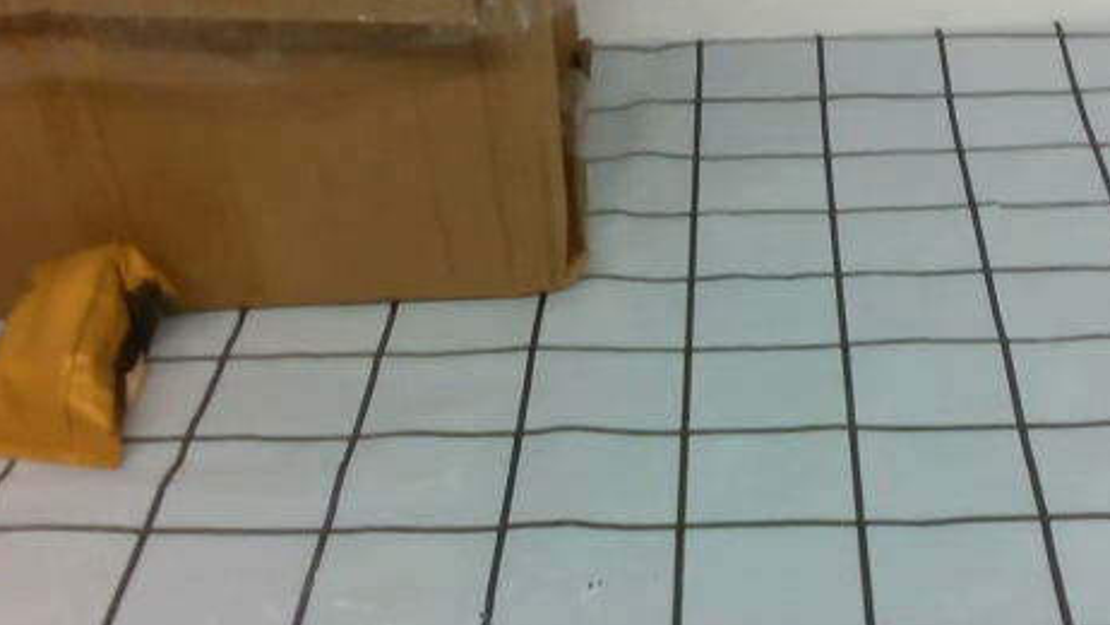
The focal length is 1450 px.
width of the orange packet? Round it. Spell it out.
four centimetres
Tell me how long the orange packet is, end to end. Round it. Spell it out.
seven centimetres
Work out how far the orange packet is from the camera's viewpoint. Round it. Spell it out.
forty-two centimetres
